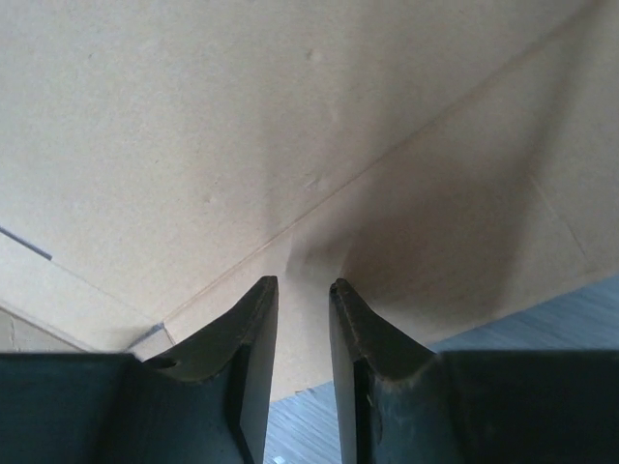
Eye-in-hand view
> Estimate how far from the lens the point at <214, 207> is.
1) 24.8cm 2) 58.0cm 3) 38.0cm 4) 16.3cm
4
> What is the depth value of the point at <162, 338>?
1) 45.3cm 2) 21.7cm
2
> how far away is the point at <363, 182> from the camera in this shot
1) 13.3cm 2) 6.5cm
1
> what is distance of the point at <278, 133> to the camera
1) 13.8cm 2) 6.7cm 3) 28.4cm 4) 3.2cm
1
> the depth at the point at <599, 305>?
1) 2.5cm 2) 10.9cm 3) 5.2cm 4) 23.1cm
2
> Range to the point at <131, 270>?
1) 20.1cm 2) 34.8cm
1
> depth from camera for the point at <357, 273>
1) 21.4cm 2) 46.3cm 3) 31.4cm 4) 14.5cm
4
